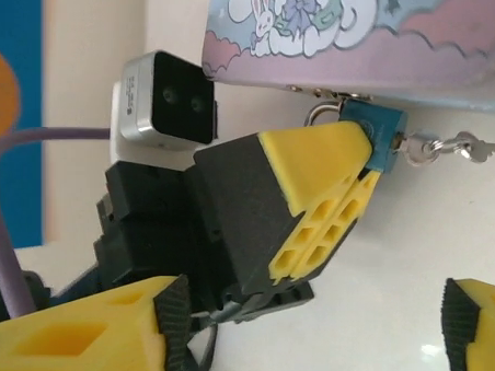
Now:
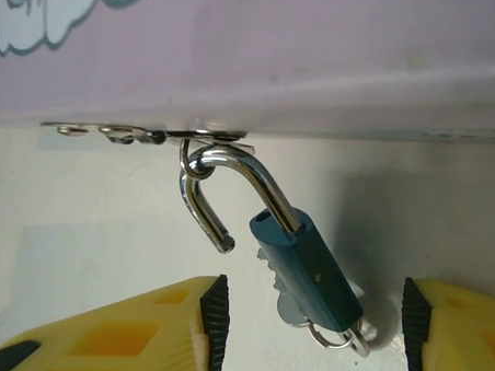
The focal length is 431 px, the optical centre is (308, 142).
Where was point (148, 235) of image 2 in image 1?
hidden
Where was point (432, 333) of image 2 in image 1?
on the gripper
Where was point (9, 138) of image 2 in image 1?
hidden
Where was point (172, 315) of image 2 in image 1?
on the gripper
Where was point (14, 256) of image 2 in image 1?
hidden
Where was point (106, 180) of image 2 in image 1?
hidden
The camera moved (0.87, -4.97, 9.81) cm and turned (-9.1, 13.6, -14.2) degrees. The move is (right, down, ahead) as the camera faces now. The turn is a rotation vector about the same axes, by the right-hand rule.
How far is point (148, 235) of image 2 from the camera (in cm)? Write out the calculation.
Same point in image 1: hidden, so can't triangulate
Depth by eye ~ 17.8 cm
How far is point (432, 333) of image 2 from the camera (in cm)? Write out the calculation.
Same point in image 1: it moves with the camera, so can't triangulate
Depth by eye ~ 7.3 cm
